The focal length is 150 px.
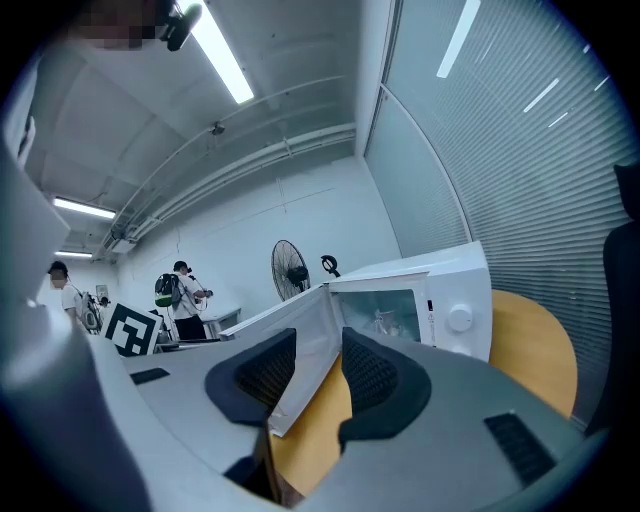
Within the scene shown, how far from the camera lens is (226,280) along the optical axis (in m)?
2.23

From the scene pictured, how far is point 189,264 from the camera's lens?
7.649ft

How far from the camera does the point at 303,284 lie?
61.63 inches

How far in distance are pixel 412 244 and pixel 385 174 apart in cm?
83.5

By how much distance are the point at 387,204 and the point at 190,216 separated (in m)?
3.46

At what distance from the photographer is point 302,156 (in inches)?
88.78

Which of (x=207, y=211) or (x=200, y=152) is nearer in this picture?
(x=200, y=152)

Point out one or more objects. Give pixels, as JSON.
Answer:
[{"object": "cup", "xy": [385, 323]}]

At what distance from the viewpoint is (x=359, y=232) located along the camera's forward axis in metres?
2.02

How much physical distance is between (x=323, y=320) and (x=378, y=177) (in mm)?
1858

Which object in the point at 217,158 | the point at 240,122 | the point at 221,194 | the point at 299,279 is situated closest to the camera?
the point at 299,279

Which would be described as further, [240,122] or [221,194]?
[221,194]

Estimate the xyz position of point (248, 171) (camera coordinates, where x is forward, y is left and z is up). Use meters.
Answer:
(1.958, 1.037, 1.205)

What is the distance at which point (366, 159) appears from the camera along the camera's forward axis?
183.7 cm

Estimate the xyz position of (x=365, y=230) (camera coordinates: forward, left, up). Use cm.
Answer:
(200.3, -64.3, 30.7)

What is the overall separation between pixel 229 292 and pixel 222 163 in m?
2.14

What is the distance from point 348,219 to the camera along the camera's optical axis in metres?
2.06

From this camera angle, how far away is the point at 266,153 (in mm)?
1752
